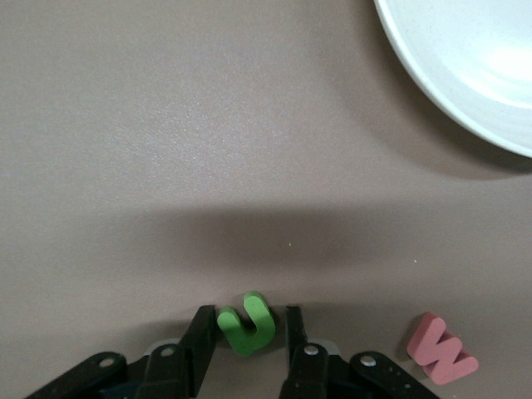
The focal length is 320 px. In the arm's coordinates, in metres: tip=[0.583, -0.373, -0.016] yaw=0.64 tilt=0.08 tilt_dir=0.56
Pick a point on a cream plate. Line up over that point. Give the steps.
Cream plate: pixel (464, 49)
Spot straight below the gripper: (248, 324)
Offset right in the picture ≈ 0.107 m
Offset up in the picture ≈ 0.134 m
Picture right, in the arm's axes = (cos(yaw), sin(yaw)) = (cos(0.64), sin(0.64)) = (0.802, 0.597)
Picture up, in the arm's axes = (-sin(yaw), cos(yaw)) = (-0.597, 0.802)
Move = offset right × picture right + offset up × picture up = 0.107 × (0.802, 0.597) + 0.134 × (-0.597, 0.802) = (0.006, 0.171) m
Target = tip + move = (0.583, -0.373) + (0.006, 0.171) = (0.589, -0.202) m
Distance to move = √(0.006² + 0.171²) = 0.171 m
Lined up before the move (within 0.02 m)? 0.171 ≥ 0.02, so no
